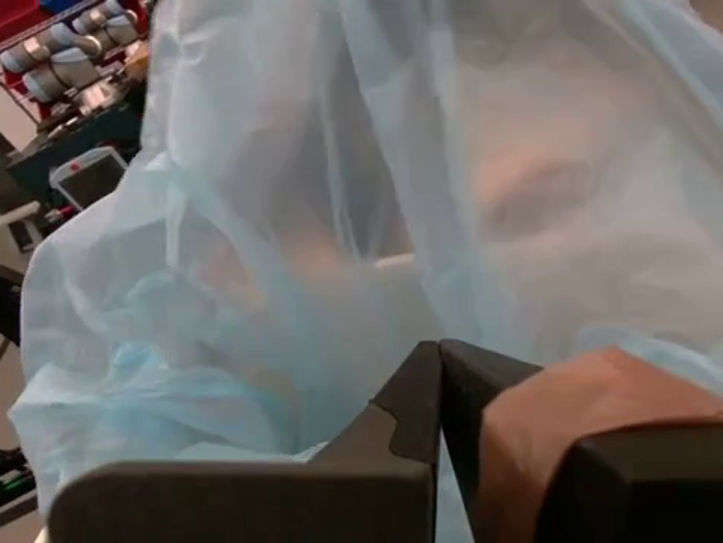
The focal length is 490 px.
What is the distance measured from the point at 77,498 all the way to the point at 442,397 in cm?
5.8

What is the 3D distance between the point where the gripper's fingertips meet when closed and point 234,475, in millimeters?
77

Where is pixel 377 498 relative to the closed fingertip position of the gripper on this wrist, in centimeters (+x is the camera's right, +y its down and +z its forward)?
(-1.6, -0.3, -7.3)

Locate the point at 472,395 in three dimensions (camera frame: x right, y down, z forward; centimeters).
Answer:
(1.8, 2.0, 7.6)

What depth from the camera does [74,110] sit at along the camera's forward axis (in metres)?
2.184

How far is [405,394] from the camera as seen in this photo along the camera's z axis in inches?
3.02

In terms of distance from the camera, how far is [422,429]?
0.217 feet

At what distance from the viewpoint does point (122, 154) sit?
221.2 centimetres

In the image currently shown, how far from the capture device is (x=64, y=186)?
219.0 centimetres

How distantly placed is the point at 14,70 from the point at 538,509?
260.2 cm

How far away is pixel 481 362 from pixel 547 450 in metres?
0.032

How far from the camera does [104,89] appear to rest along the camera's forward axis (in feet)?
7.066

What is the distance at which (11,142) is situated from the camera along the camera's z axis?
4.034 m

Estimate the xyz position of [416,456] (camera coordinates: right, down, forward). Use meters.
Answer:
(0.007, 0.023, 0.059)

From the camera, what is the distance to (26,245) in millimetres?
2677

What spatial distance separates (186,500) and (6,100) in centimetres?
489.2

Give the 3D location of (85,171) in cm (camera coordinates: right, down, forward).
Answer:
(-119.4, -43.4, 217.2)

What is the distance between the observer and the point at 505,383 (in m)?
0.068
